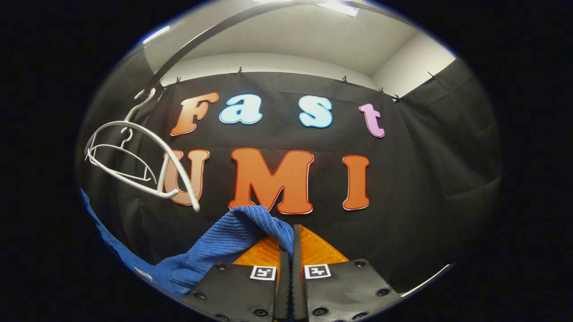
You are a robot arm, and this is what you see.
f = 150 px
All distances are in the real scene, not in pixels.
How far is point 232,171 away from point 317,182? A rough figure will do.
About 381 millimeters, straight-line.
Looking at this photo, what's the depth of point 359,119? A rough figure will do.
It's about 757 millimeters away.
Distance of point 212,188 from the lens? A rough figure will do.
It's about 576 millimeters away.
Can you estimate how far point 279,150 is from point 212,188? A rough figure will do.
Looks like 366 millimeters.
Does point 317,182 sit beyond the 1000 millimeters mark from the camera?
No
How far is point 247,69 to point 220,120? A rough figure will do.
Around 1141 millimeters.
